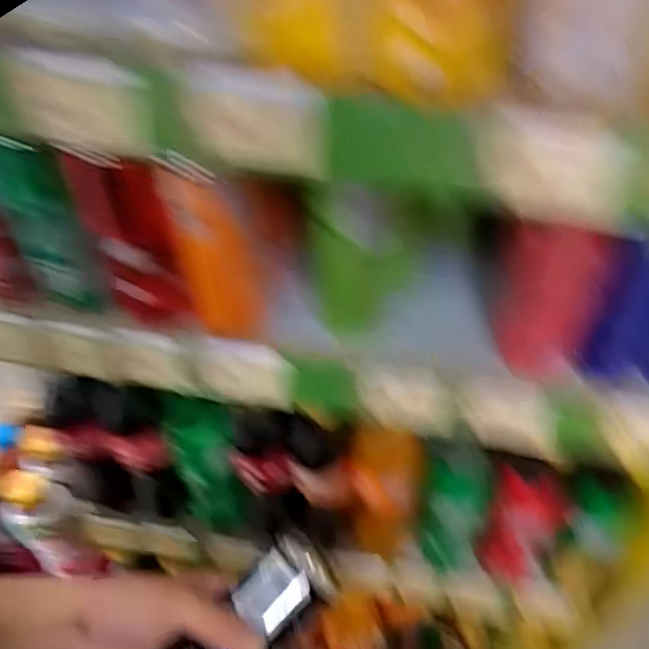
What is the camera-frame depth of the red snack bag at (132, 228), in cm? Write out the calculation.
Edges: (101, 157), (166, 326)
Physical span across the line of sight ≈ 12.3 cm
Apparent span = √((166 − 101)² + (326 − 157)²) = 181 px
Focal length ≈ 640 px
Distance from the camera = focal length × physical span / apparent span = 640 × 12.3 / 181 = 43.5 cm
